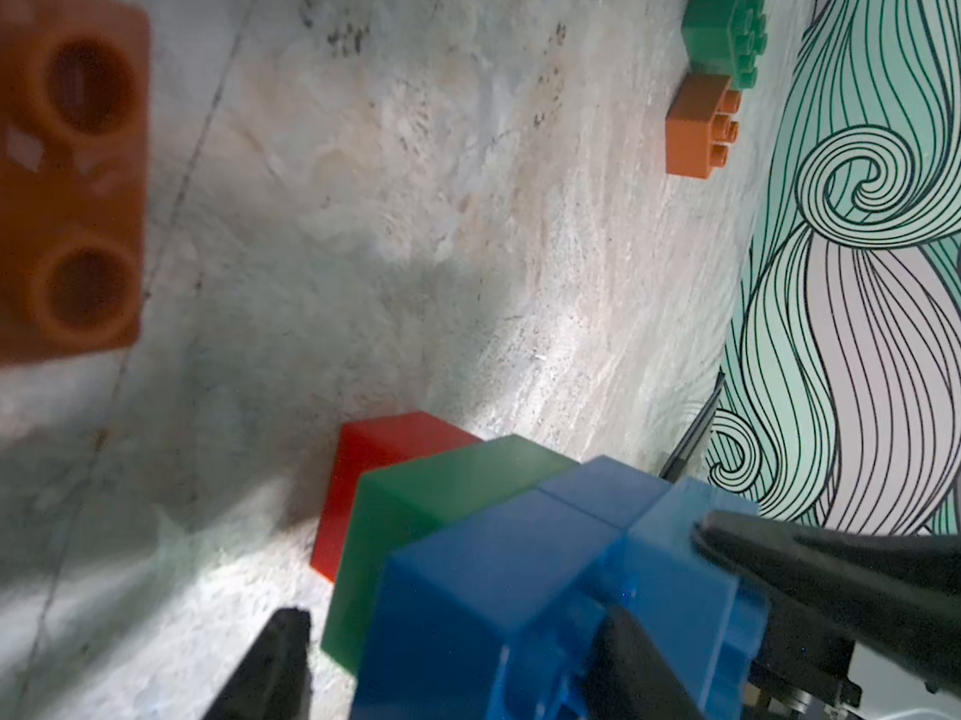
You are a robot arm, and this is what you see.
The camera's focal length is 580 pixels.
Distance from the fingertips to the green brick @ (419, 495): 2 centimeters.
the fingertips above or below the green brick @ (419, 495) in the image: Below.
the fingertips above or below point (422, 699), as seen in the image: Above.
